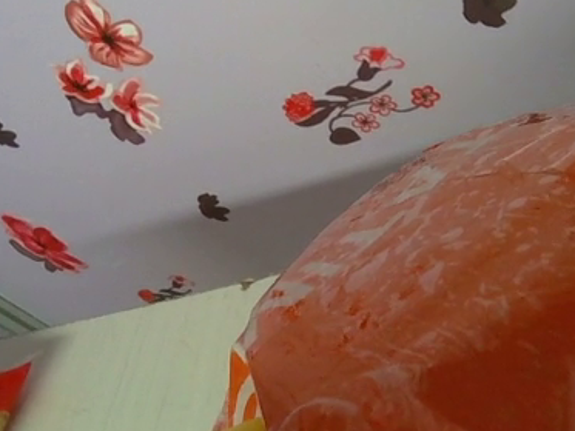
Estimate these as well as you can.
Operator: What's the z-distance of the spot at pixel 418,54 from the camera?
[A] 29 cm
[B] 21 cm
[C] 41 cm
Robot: C
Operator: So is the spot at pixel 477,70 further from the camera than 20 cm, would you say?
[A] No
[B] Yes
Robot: B
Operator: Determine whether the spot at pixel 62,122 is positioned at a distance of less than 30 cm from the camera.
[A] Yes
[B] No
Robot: B
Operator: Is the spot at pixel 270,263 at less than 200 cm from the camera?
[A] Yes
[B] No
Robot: A
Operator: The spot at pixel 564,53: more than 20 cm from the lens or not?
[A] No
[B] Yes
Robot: B
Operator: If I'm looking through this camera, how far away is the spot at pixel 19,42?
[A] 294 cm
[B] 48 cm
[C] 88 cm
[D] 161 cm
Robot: B
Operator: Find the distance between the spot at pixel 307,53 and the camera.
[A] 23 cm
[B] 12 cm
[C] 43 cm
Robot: C
